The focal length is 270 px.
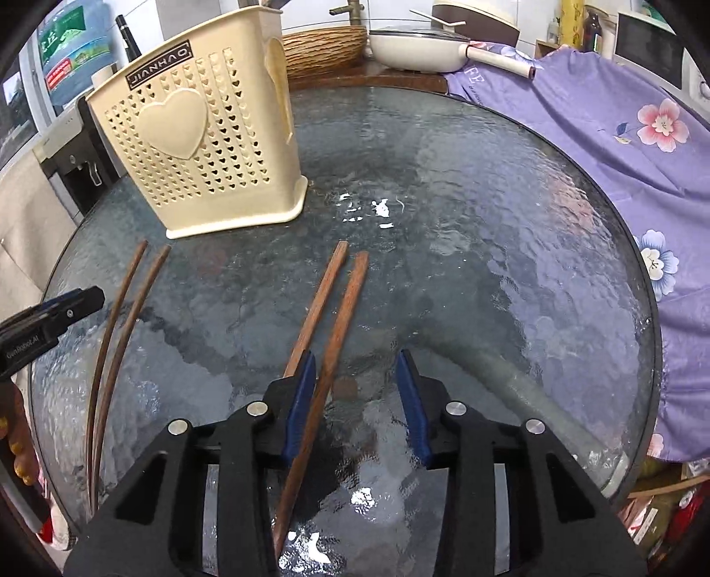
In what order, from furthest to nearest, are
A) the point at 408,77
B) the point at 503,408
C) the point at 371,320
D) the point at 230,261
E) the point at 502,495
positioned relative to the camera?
the point at 408,77, the point at 230,261, the point at 371,320, the point at 503,408, the point at 502,495

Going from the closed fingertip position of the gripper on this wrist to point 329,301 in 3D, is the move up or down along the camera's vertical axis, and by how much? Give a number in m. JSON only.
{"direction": "up", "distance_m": 0.028}

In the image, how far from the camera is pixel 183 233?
202mm

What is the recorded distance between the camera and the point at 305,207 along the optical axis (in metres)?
0.210

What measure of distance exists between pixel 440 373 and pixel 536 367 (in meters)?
0.057

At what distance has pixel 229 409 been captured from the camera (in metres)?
0.122

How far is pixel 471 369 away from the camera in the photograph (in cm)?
12.6

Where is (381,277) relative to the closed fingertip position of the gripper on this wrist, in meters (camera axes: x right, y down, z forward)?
(0.015, -0.042, 0.035)

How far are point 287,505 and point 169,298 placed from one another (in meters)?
0.160

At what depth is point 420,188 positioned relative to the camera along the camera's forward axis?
0.709 ft

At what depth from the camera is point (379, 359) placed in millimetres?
135

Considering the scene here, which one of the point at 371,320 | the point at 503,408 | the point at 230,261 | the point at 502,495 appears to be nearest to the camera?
the point at 502,495

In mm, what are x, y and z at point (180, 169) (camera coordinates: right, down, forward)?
(-124, -83, 153)

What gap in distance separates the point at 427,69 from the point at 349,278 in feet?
2.258

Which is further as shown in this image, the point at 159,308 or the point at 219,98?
the point at 159,308

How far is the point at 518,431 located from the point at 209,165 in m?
0.218

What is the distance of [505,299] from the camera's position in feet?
0.486

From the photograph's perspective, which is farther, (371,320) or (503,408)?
(371,320)

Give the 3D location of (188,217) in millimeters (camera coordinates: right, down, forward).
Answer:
(-139, -58, 193)

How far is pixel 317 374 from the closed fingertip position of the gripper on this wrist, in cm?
2.2

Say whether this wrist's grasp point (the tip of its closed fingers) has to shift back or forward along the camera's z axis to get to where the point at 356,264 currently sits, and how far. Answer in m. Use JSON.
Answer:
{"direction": "forward", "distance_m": 0.035}

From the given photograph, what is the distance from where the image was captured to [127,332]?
148 mm

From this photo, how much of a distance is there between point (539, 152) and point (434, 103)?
202 millimetres

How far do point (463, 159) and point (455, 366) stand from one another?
0.218m

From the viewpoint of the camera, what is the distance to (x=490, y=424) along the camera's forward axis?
69 mm

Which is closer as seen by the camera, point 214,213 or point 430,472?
point 430,472

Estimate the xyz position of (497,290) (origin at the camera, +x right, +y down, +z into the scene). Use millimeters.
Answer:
(89, 3, 153)
